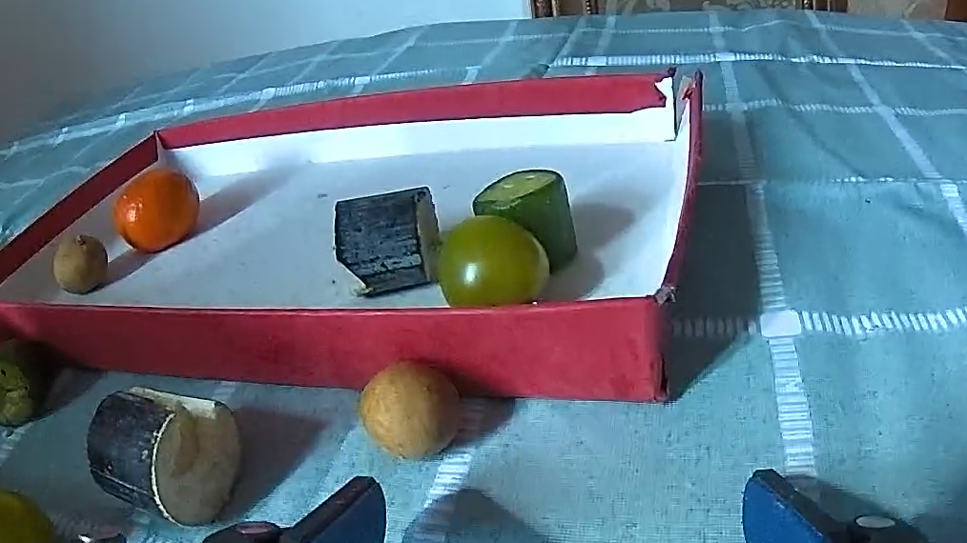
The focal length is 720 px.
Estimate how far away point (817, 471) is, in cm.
16.8
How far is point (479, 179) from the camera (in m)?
0.322
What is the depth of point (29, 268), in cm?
28.2
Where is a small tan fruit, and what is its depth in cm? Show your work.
Position in the image: (410, 404)
Opposite edges: (376, 375), (446, 445)
Apparent span = sqrt((446 - 376)^2 + (445 - 375)^2) = 99 px
True span: about 2.6 cm
Depth = focal length * true span / apparent span = 720 * 2.6 / 99 = 18.9 cm
